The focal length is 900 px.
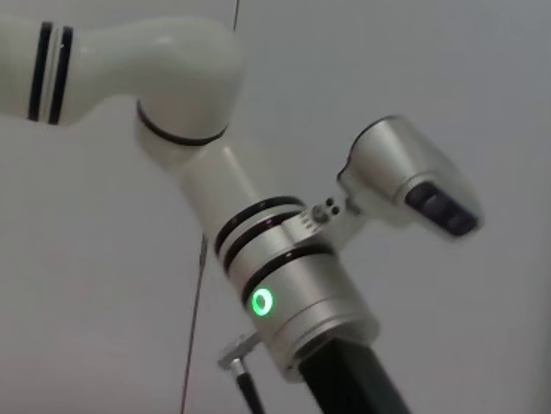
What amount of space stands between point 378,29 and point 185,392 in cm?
39.3

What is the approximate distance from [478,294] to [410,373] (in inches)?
4.16

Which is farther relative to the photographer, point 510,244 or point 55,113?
point 510,244

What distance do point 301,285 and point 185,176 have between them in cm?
11.2

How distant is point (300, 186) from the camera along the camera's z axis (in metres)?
0.86

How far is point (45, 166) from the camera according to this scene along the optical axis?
2.671 feet

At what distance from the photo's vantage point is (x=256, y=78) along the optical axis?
83.6 cm

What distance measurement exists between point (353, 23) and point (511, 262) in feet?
0.95

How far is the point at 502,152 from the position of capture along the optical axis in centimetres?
89.7

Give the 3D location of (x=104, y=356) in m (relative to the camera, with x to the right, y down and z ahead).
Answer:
(-0.161, 0.142, 0.849)

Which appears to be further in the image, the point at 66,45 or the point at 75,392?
the point at 75,392

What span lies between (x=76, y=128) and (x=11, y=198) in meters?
0.09

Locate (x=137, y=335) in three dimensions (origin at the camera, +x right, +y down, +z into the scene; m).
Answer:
(-0.131, 0.123, 0.853)

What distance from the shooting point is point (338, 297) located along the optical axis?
1.728ft

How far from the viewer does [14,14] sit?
2.581 feet

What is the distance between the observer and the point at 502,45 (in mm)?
878

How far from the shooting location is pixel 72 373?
845 millimetres

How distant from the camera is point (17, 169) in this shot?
2.657 feet

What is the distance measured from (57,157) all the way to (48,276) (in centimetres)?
11.1

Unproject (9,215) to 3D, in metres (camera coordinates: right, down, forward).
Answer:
(-0.241, 0.007, 0.815)
